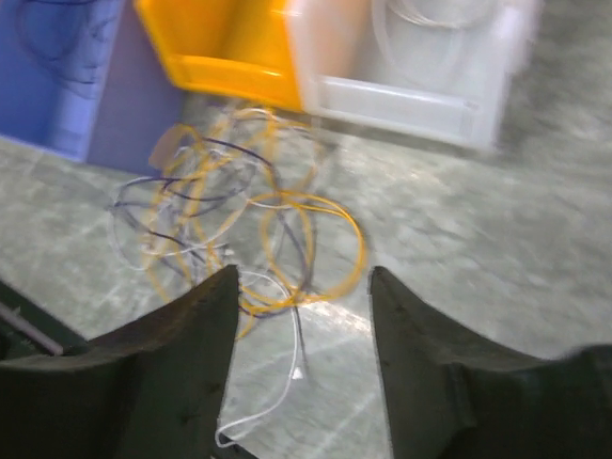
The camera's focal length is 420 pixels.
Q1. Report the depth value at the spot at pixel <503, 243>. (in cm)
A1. 25

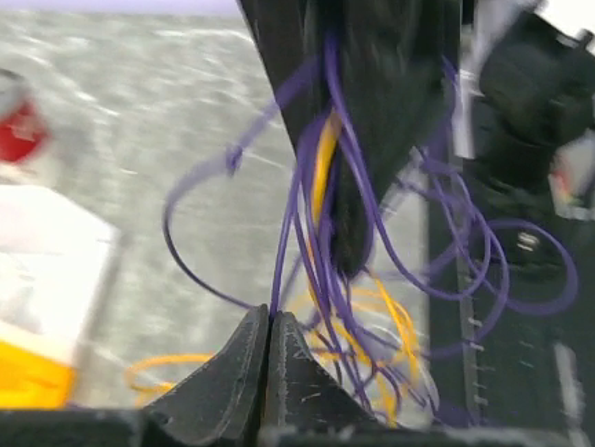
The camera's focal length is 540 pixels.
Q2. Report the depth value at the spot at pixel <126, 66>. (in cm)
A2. 62

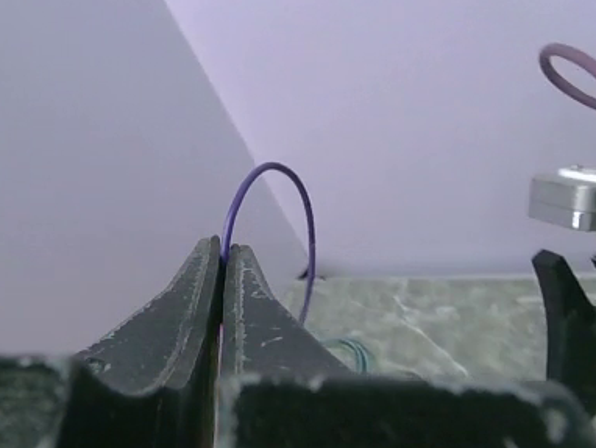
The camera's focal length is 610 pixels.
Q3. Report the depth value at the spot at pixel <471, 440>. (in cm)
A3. 3

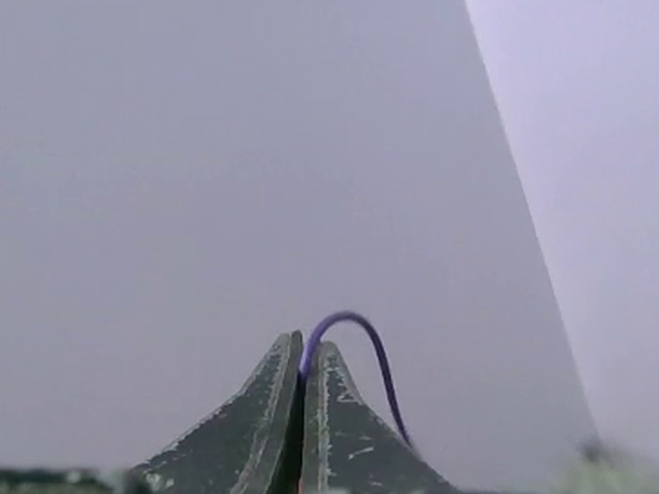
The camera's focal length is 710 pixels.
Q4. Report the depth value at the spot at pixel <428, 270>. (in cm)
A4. 84

